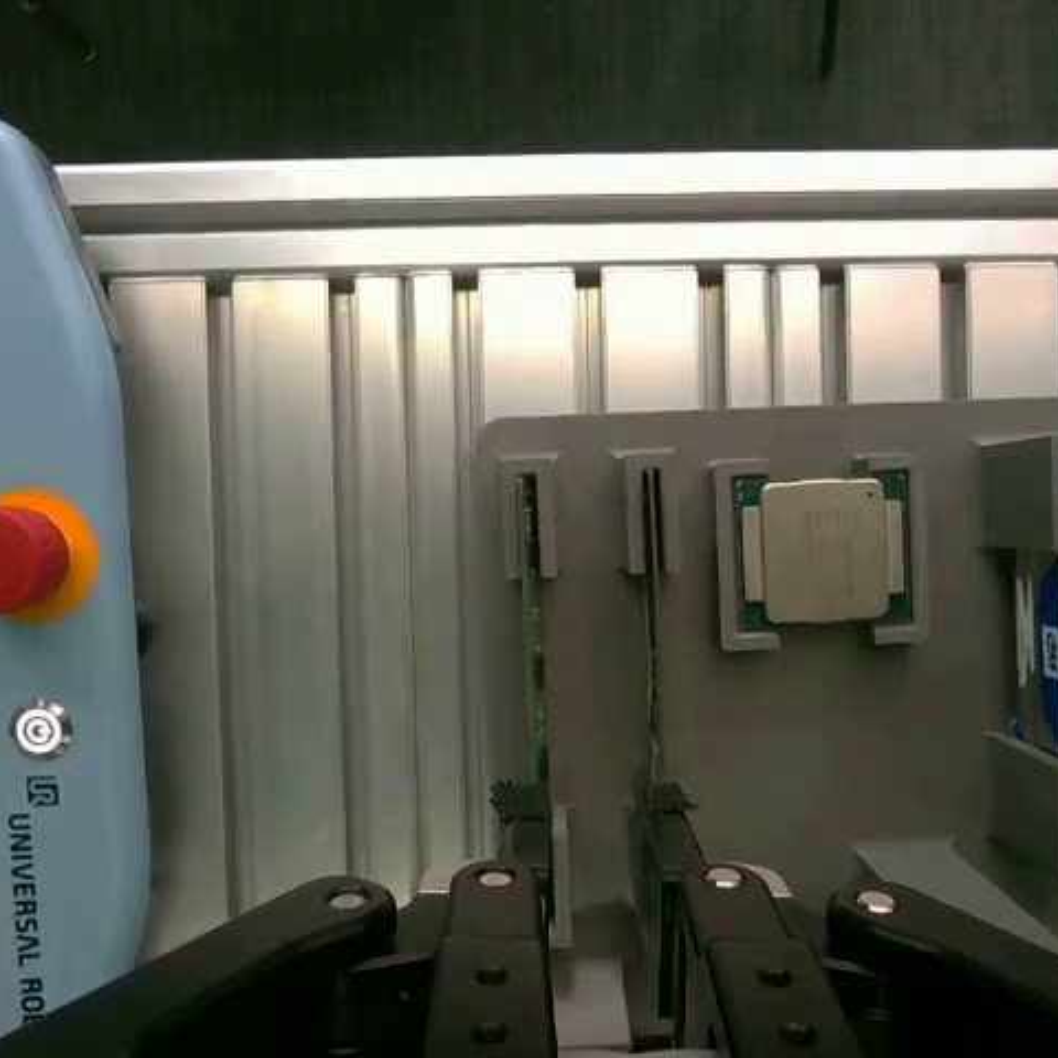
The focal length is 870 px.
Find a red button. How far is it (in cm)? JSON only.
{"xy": [1, 556], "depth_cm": 22.2}
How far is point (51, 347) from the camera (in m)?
0.239
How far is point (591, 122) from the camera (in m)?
1.126
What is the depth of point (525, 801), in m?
0.144
